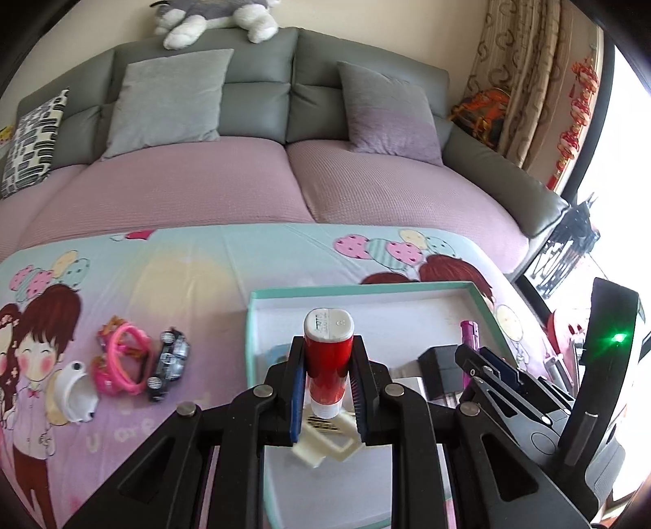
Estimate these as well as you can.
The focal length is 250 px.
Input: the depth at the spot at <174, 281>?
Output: approx. 10.2 in
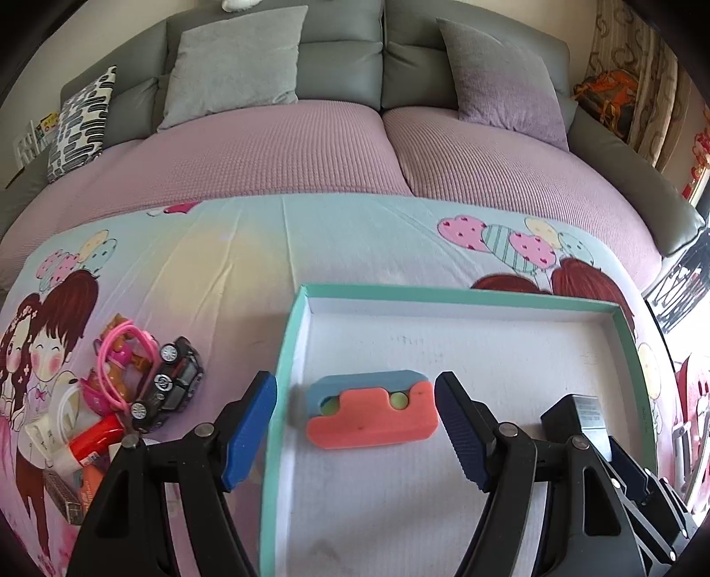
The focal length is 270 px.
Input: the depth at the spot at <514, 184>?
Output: approx. 13.7 in
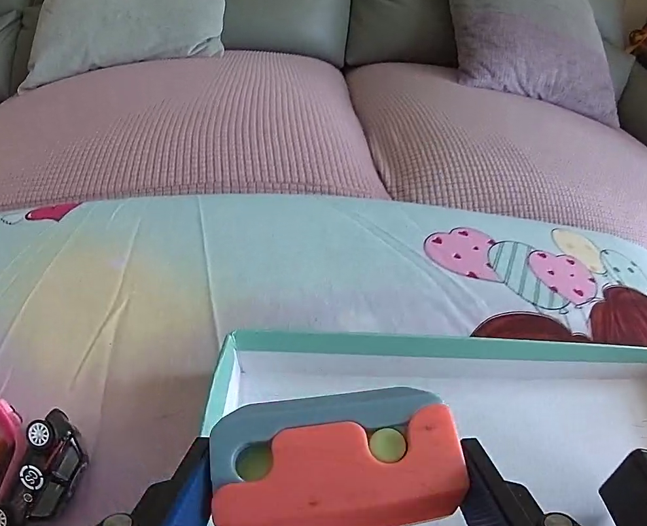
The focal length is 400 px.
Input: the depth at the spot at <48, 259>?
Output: approx. 9.3 in
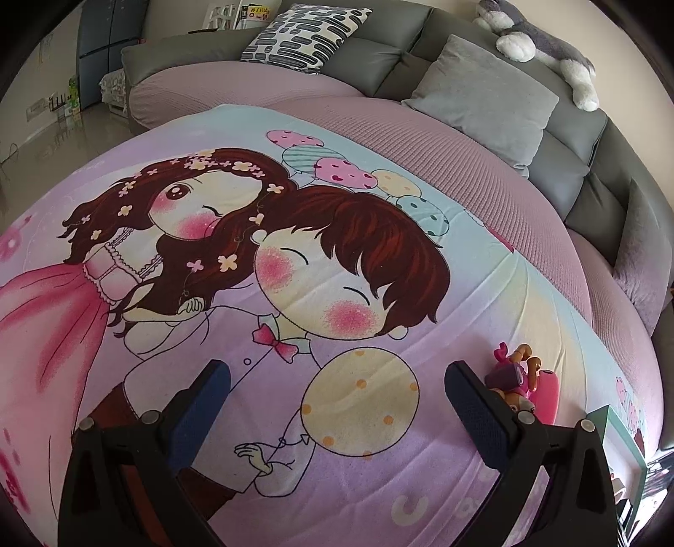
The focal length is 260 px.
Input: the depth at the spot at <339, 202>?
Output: approx. 8.1 in
